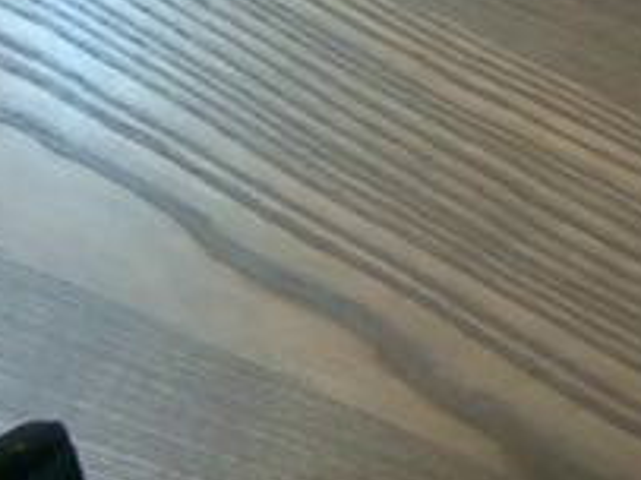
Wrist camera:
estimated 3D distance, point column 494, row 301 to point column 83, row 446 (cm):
15.5
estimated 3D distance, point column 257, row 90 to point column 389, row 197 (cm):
6.7
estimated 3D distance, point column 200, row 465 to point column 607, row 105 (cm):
20.6
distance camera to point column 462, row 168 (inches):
16.1
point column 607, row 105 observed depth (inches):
16.1
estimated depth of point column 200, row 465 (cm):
40.6
